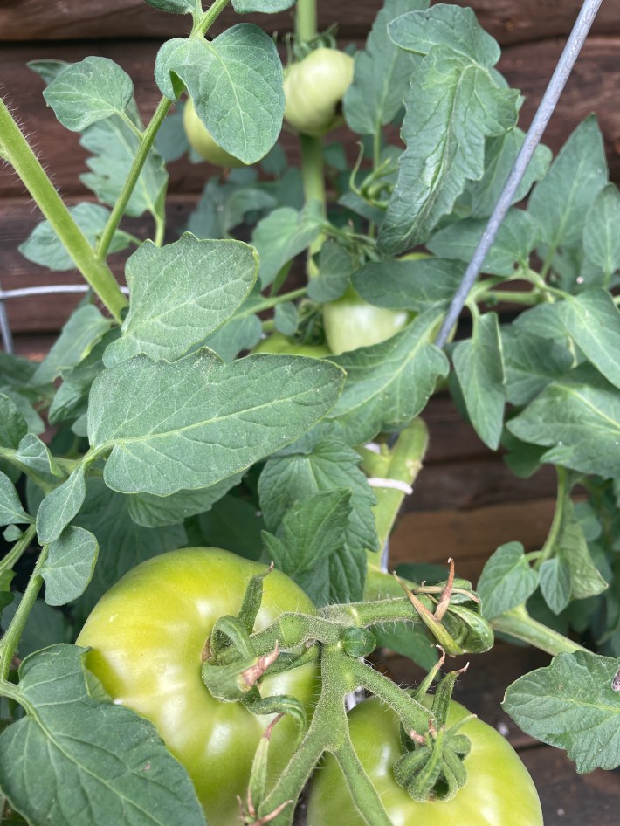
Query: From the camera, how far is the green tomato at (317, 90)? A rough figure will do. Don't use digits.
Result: six hundred twenty-two millimetres
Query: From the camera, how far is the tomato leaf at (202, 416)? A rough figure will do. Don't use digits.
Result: four hundred eighteen millimetres
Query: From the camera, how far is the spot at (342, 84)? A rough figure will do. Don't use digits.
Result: six hundred twenty-three millimetres
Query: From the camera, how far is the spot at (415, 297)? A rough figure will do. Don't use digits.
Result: five hundred sixty-six millimetres
